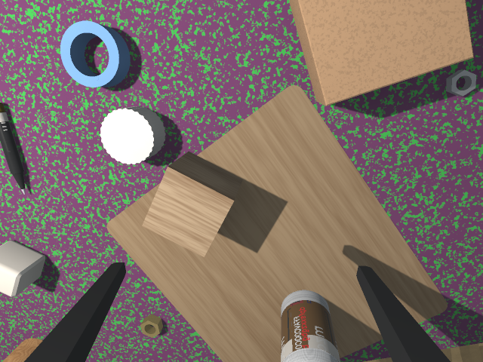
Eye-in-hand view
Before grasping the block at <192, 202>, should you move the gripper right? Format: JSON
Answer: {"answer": false}
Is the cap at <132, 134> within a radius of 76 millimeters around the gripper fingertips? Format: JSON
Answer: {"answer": false}
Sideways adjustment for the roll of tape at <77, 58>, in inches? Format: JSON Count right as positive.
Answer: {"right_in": -5.3}
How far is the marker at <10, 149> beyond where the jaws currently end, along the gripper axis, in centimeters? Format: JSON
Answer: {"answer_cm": 16.4}
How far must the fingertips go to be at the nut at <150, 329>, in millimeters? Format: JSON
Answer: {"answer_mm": 254}
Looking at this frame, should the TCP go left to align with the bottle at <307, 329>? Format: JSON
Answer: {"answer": false}
